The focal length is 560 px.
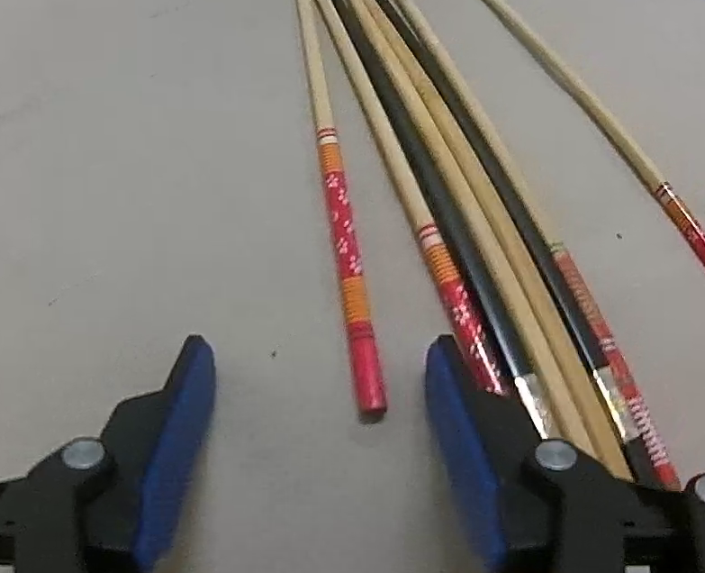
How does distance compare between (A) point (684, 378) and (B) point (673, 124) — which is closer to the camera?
(A) point (684, 378)

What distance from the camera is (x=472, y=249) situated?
14.9 centimetres

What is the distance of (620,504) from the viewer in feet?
0.232

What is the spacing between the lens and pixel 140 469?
0.078 m

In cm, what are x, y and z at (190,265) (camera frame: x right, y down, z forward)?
(-4.2, -0.5, 14.1)

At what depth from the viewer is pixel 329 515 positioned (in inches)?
4.43

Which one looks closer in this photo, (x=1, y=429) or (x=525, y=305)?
(x=1, y=429)

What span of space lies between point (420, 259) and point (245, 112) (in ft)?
0.253

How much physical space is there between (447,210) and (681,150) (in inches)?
4.56

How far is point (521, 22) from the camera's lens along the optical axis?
0.217 m

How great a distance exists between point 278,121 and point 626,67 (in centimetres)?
16.3

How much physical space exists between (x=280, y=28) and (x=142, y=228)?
107 millimetres

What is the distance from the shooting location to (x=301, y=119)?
173 millimetres

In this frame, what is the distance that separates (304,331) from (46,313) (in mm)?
68

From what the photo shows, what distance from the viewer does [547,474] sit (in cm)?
7.7

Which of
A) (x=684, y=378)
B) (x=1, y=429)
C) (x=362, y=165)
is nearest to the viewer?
(x=1, y=429)

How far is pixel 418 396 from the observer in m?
0.129

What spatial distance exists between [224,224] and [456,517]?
9.6cm

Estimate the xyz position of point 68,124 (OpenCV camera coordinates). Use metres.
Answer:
(-0.096, -0.052, 0.163)

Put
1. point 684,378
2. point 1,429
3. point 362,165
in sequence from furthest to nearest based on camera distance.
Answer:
point 362,165, point 684,378, point 1,429

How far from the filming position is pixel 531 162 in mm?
175

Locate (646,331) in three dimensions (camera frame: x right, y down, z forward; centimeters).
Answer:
(8.5, 1.5, 14.4)

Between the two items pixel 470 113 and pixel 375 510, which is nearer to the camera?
pixel 375 510
